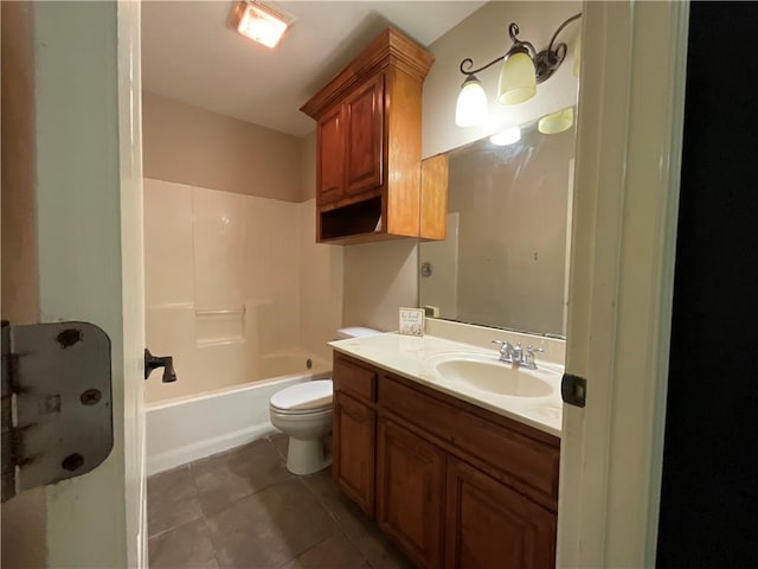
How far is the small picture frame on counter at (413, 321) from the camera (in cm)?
173.8
